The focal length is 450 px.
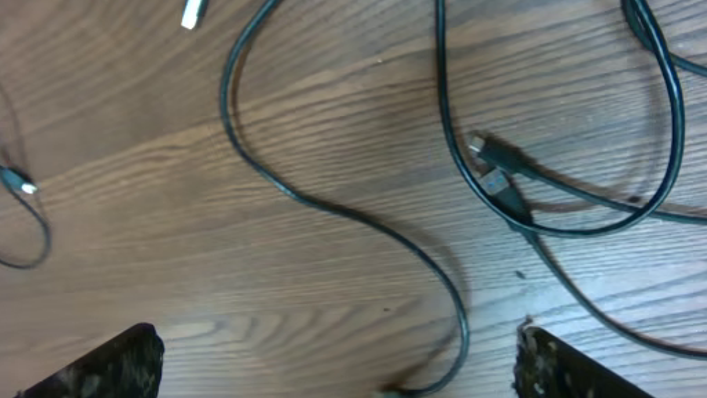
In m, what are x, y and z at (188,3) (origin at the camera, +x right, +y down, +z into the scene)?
(-0.103, -0.122, 0.274)

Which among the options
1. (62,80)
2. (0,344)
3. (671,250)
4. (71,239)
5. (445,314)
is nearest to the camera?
(671,250)

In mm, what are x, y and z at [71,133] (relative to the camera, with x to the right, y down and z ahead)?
(-229, -53, 354)

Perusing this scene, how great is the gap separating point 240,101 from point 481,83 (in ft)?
0.502

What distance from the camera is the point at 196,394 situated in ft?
1.438

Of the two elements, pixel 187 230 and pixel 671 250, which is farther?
pixel 187 230

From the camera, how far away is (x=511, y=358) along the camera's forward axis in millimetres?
311

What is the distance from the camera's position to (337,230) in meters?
0.312

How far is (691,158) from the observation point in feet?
0.755

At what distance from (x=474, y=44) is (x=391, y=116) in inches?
2.40

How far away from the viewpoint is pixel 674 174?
0.230 meters

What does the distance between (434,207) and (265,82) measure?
0.134 m

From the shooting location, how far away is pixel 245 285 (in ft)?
1.182

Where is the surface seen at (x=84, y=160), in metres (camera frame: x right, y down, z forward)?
(-0.222, -0.031, 0.361)

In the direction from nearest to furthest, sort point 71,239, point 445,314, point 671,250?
1. point 671,250
2. point 445,314
3. point 71,239

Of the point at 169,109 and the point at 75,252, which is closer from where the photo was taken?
the point at 169,109

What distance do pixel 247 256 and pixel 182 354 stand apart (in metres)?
0.148

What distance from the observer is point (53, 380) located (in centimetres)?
6.6

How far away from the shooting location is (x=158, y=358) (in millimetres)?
98

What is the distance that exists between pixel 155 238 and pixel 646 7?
363 millimetres

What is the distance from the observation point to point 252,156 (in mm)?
310

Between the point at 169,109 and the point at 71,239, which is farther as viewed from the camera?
the point at 71,239

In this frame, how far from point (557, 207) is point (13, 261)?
0.506m
